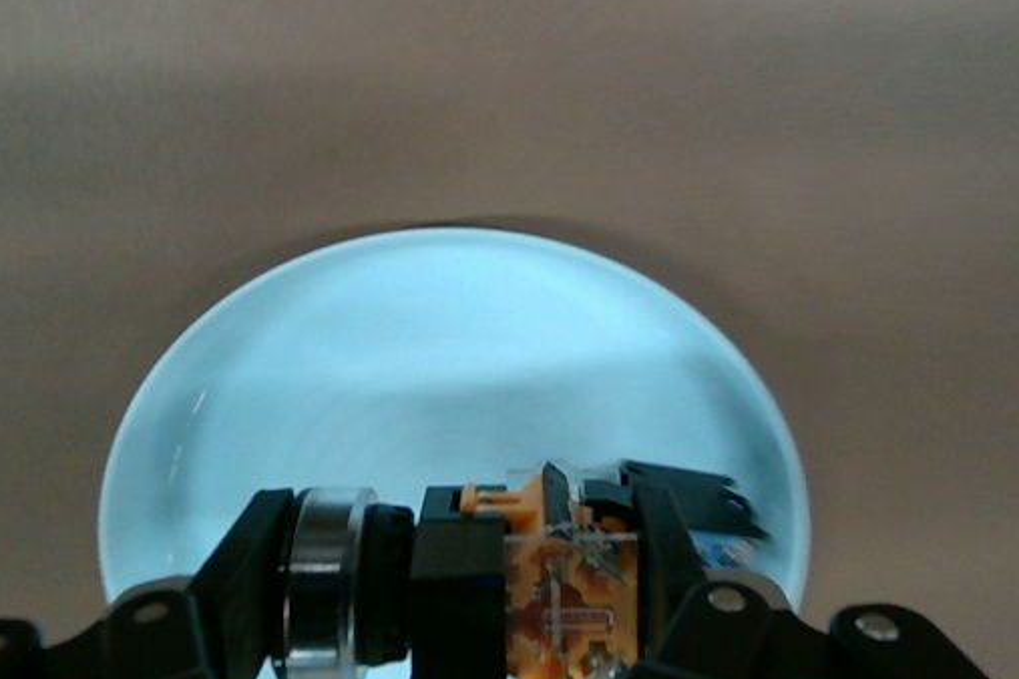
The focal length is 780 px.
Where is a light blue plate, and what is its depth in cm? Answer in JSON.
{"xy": [449, 338], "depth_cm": 20.5}
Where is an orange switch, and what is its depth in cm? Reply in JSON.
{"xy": [567, 611], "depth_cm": 13.9}
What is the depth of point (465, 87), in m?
0.192
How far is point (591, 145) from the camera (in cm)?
19.6
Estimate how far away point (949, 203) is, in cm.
20.2
